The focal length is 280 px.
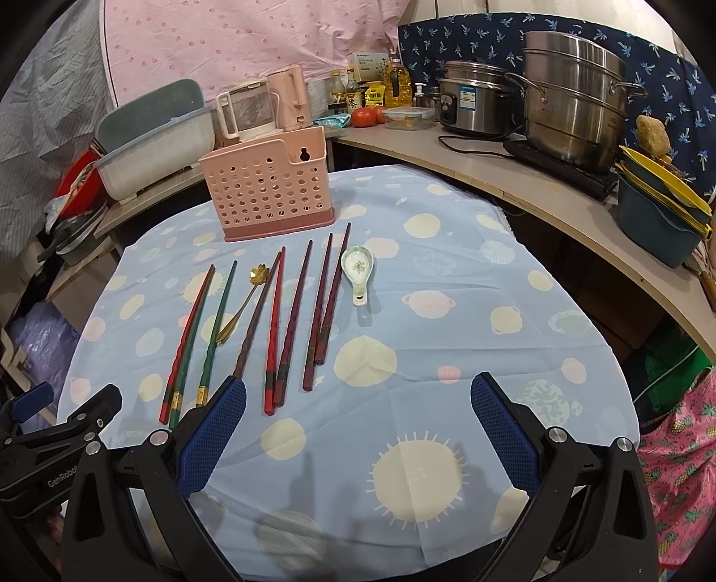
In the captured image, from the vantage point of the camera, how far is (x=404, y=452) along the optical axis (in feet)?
0.56

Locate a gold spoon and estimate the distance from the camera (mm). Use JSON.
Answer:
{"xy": [244, 305], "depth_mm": 296}

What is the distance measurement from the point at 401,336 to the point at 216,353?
0.18 metres

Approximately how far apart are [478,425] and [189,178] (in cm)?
78.5

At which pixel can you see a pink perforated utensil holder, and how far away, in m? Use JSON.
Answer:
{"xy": [269, 188], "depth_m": 0.357}

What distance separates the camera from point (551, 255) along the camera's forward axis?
0.47m

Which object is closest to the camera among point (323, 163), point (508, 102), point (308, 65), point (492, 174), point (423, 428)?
point (423, 428)

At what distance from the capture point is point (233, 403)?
9.6 cm

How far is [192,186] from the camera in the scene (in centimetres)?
62.8

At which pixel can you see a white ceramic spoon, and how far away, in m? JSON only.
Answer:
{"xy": [358, 273], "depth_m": 0.313}

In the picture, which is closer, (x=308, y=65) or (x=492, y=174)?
(x=492, y=174)

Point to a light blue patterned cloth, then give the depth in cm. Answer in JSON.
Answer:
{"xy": [448, 314], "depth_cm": 26.2}

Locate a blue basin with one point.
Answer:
[658, 224]

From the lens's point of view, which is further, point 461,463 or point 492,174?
point 492,174

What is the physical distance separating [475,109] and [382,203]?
0.54 meters

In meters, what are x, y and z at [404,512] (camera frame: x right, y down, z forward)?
(0.029, 0.138, 0.141)

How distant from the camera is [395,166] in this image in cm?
61.2

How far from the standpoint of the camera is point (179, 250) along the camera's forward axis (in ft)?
1.35

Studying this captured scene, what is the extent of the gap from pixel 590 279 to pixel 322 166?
54.6 centimetres

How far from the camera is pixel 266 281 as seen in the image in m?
0.32

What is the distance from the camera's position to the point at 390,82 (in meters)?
0.81

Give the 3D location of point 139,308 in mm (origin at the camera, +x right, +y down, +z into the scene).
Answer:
(-319, 11, 309)
